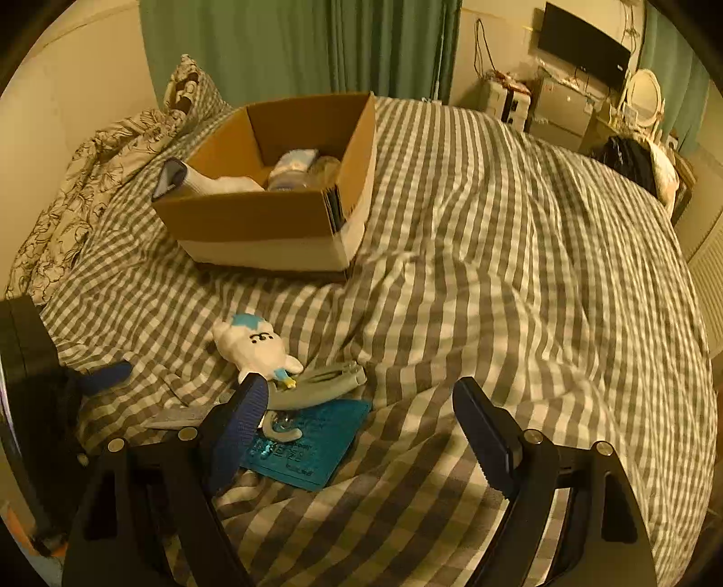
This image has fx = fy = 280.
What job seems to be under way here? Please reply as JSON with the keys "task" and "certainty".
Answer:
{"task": "picking up small items from the bed, perhaps to put them in the box", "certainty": "medium"}
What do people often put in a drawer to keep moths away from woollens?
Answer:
Cedar or lavender
Seen from the camera, which is farther off, the brown cardboard box at (271,221) or the grey-and-white checked bed at (497,253)?
Answer:
grey-and-white checked bed
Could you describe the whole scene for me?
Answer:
This is a bedroom seen from above a bed with rumpled checked bedding, with dark gripper fingers reaching in from the bottom. An open box with a few things inside sits on the bed, and a small white plush toy lies near a teal packet. Green curtains, a wall-mounted screen and a round mirror are in the background.
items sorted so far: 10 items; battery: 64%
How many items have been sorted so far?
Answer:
10 items have been sorted so far.
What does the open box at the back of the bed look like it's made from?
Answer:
It looks like it's made of cardboard.
